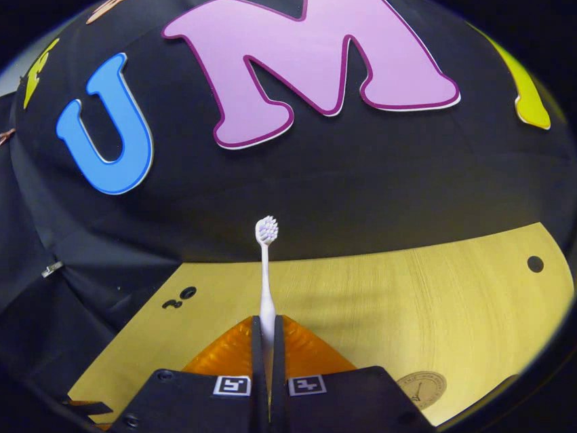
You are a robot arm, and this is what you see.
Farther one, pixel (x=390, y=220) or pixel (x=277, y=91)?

Pixel (x=390, y=220).

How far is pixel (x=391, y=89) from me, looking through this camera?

21.8 cm.

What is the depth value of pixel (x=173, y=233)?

48.3 cm.

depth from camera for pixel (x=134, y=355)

29.5 cm.

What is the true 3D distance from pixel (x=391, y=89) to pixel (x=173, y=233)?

55.7 cm.

